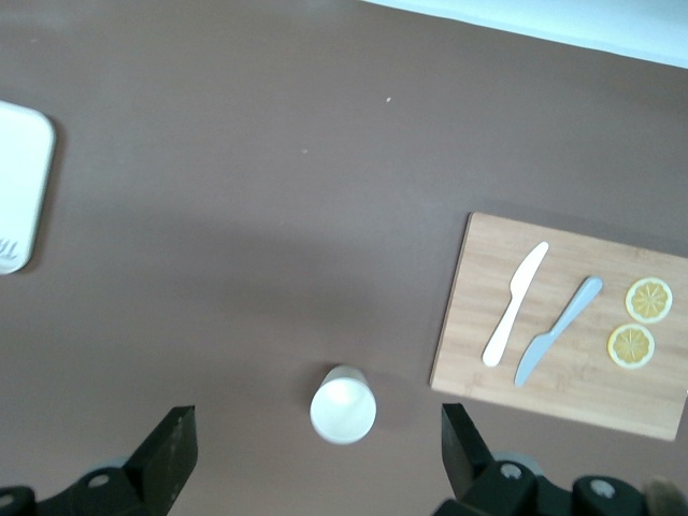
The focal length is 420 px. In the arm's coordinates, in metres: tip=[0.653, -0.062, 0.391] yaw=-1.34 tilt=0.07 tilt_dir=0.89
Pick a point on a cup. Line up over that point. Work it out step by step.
Cup: at (342, 405)
Where the gripper would land: (348, 287)
Gap right in the picture ≈ -0.008 m
Gap up in the picture ≈ -0.138 m
Picture right, in the arm's axes = (cos(yaw), sin(yaw)) = (cos(-1.34), sin(-1.34)) = (0.229, -0.973)
Picture up, in the arm's axes = (-sin(yaw), cos(yaw)) = (0.973, 0.229)
Move = gap right × picture right + gap up × picture up = -0.008 × (0.229, -0.973) + (-0.138) × (0.973, 0.229) = (-0.136, -0.024) m
Goal = tip + move = (0.653, -0.062) + (-0.136, -0.024) = (0.517, -0.086) m
Distance to move = √((-0.136)² + (-0.024)²) = 0.138 m
Lined up before the move (within 0.02 m)? 0.138 ≥ 0.02, so no
